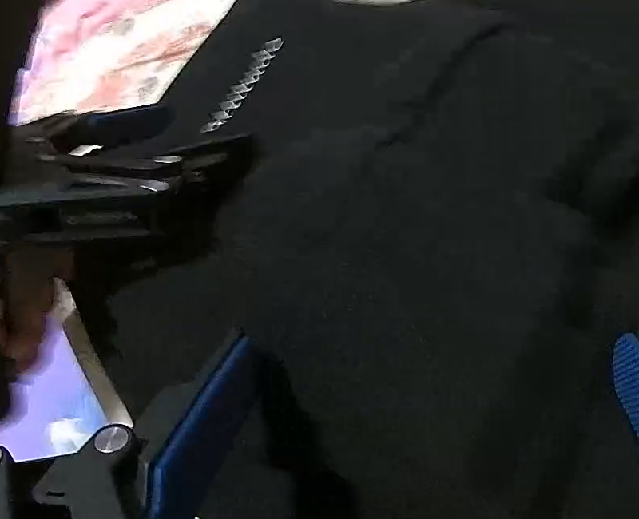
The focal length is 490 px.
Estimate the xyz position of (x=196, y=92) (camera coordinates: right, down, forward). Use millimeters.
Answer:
(-80, -99, 286)

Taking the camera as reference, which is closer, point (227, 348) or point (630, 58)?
point (227, 348)

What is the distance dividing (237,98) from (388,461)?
0.649 ft

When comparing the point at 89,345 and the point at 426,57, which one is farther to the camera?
the point at 89,345

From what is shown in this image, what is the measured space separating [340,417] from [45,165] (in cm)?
15.4

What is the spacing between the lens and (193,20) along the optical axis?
0.457 m

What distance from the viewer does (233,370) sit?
0.353 feet

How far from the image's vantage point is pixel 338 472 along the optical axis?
13.1cm

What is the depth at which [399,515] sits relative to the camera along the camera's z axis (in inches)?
4.60

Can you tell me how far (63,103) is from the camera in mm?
452

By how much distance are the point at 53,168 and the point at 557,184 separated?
18.7 centimetres

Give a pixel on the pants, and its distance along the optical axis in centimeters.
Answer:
(598, 197), 12.2 centimeters

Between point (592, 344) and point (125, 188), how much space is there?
0.161 meters

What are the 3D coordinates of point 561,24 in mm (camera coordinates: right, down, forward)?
(103, -104, 180)

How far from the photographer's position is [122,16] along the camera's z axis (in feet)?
1.778

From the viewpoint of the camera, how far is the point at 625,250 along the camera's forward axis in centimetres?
12.3

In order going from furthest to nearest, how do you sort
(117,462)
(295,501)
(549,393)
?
(295,501) > (549,393) > (117,462)

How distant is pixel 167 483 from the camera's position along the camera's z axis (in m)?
0.075
